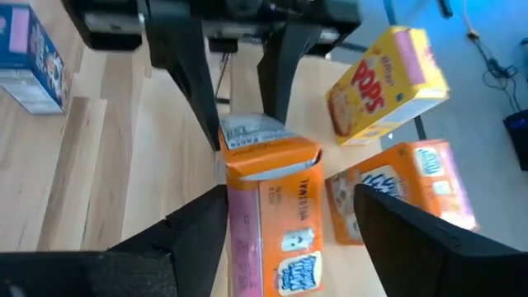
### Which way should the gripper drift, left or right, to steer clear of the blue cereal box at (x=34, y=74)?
Right.

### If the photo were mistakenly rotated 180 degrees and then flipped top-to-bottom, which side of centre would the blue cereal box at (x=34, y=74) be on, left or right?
Right.

